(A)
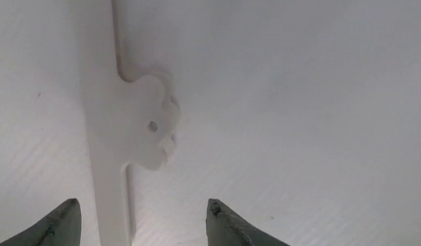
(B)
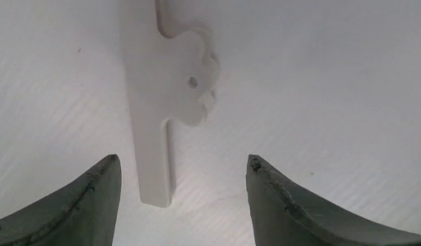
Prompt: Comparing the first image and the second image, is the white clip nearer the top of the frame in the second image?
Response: Yes.

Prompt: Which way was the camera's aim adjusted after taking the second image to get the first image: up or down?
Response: Up.

